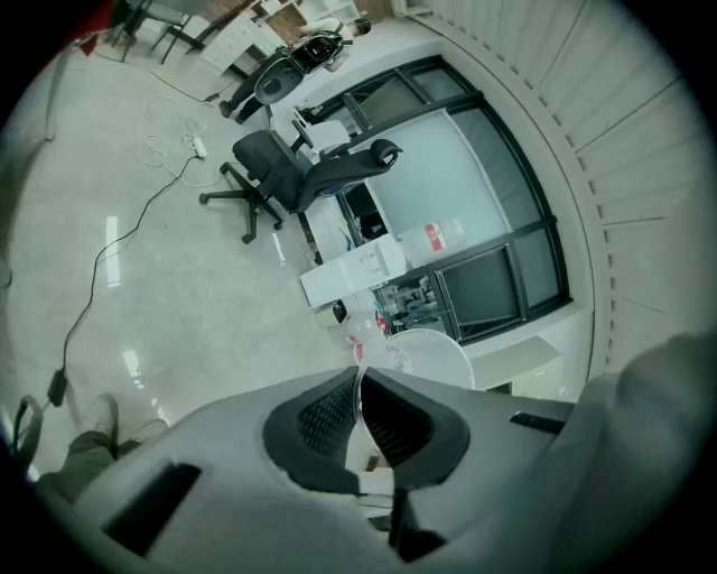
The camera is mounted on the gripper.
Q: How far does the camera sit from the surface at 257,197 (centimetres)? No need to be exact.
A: 98 cm
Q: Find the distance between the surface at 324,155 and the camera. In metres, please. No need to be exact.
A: 1.78 m
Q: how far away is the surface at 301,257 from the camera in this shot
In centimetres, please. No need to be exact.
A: 154 cm
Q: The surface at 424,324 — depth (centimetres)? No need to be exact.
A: 204 cm
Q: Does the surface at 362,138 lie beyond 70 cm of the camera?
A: Yes
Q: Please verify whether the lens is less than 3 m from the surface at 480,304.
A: Yes
